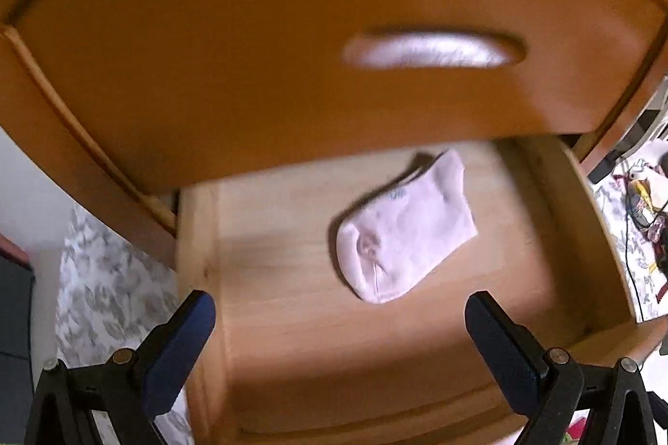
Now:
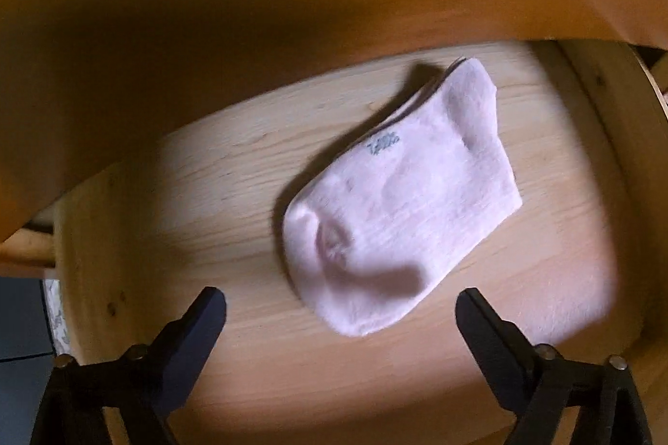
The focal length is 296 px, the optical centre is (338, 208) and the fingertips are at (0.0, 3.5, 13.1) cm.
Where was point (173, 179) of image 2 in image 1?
[265, 202]
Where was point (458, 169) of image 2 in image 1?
[439, 210]
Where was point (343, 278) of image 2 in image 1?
[371, 267]
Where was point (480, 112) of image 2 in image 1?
[453, 181]
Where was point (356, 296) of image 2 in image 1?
[378, 278]
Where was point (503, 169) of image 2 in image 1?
[465, 212]
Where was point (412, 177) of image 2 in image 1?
[413, 213]
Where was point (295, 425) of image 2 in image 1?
[327, 374]
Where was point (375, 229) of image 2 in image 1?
[392, 238]
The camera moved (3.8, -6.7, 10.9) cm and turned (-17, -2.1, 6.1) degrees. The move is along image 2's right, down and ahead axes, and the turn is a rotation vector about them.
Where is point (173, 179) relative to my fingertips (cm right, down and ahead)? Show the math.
Match in image 1: (265, 202)
Lens distortion: too large to triangulate
Estimated depth ≈ 18.1 cm
Right of the camera ≈ -11.4 cm
Down from the camera ≈ -2.0 cm
Offset = (right, down, depth) - fingertips = (-11.4, -2.0, 18.1) - (0.0, 3.5, 13.1) = (-11.4, -5.5, 5.0) cm
Between the fingers? no
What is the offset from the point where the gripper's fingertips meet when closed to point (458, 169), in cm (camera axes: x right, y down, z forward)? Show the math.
Match in image 1: (439, 210)
Lens distortion: small
Corrected for the turn = (439, 210) rotated by (17, 2.1, -6.1) degrees = (451, 107)
Shift in y = 107 - 169 = -62 px
Pixels from centre = 107 - 208 = -101 px
Depth = (focal length × move down - pixels from centre × move ahead) / shift = (296 × (-6.7) - (-101) × 10.9) / (-62) = (-1983.2 - (-1100.9)) / (-62) = -882.3 / (-62) = 14.2 cm
Right of the camera ≈ 6.2 cm
Down from the camera ≈ -2.0 cm
Offset = (right, down, depth) - fingertips = (6.2, -2.0, 14.2) - (0.0, 3.5, 13.1) = (6.2, -5.5, 1.1) cm
Between the fingers? no
